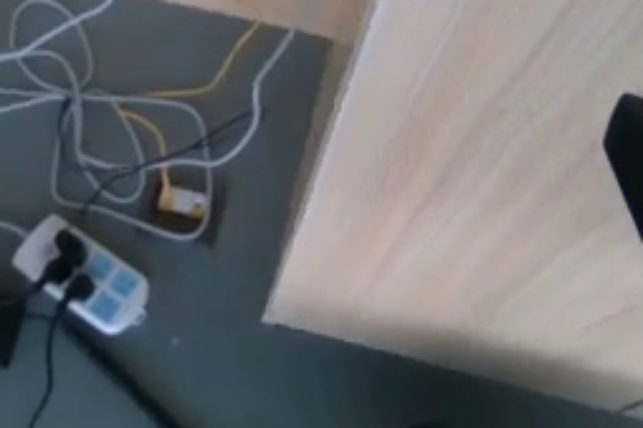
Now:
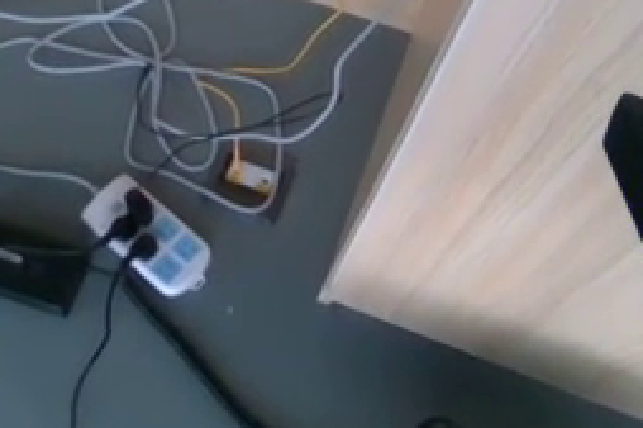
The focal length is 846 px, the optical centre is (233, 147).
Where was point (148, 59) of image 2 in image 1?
[66, 92]
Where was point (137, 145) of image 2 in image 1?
[64, 182]
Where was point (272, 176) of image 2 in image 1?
[204, 199]
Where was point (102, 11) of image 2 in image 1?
[15, 47]
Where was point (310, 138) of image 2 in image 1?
[238, 157]
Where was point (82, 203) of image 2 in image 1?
[12, 249]
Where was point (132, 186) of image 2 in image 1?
[62, 226]
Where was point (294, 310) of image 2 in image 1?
[240, 334]
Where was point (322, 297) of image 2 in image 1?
[266, 319]
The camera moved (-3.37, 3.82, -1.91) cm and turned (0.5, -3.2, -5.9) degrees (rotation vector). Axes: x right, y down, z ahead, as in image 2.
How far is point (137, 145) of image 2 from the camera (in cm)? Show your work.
Match in image 1: (64, 182)
Lens distortion: small
Without the rotation = (64, 182) rotated by (-0.5, 3.2, 5.9) degrees = (109, 174)
Shift in y = 174 - 145 = 29 px
Pixels from centre = 174 - 147 = 27 px
Depth = (focal length * move down - pixels from centre * move ahead) / shift = (846 * 3.82 - 27 * (-1.91)) / 29 = (3231.72 - (-51.57)) / 29 = 3283.29 / 29 = 113.2 cm
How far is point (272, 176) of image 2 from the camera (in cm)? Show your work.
Match in image 1: (204, 199)
Lens distortion: small
Without the rotation = (204, 199) rotated by (-0.5, 3.2, 5.9) degrees = (246, 206)
Shift in y = 206 - 176 = 30 px
Pixels from centre = 206 - 147 = 59 px
Depth = (focal length * move down - pixels from centre * move ahead) / shift = (846 * 3.82 - 59 * (-1.91)) / 30 = (3231.72 - (-112.69)) / 30 = 3344.41 / 30 = 111.5 cm
